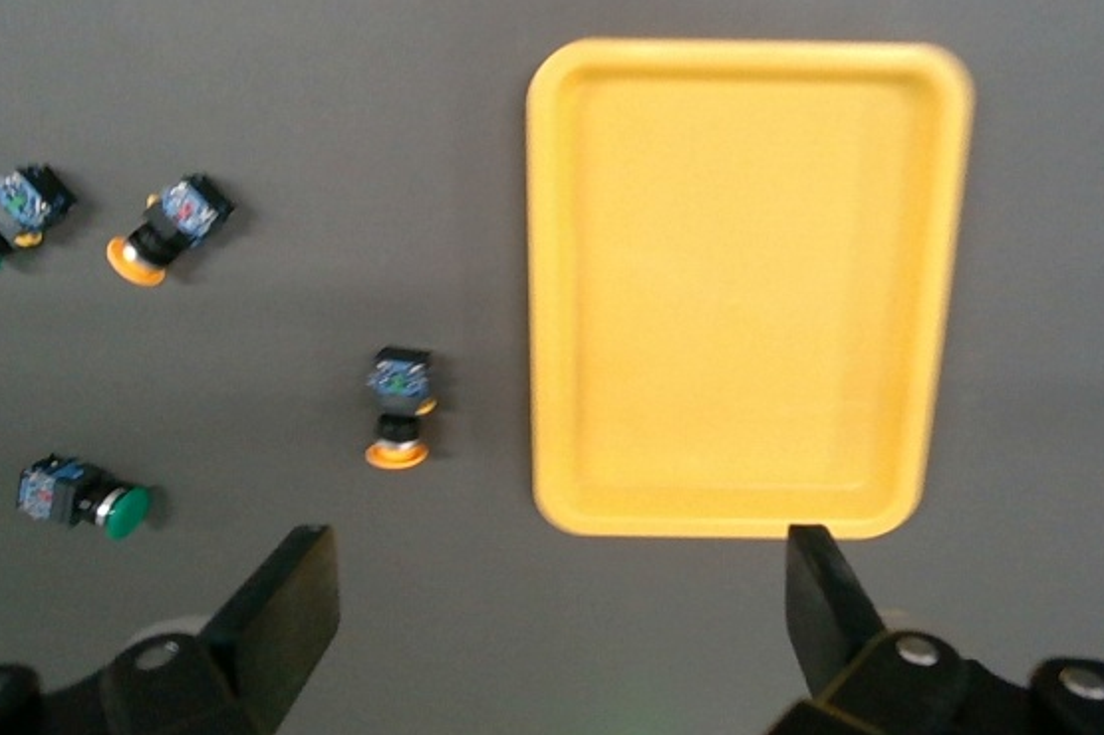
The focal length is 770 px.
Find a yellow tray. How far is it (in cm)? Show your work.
Location: (743, 203)
Opposite edges: (746, 536), (751, 41)
Size in pixels = sqrt((751 - 746)**2 + (536 - 41)**2) = 495 px
Actual size ~ 33.4 cm
Distance = focal length * actual size / size in pixels = 770 * 33.4 / 495 = 52.0 cm
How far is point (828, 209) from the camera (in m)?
0.51
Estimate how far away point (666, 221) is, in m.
0.51
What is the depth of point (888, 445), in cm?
54.2
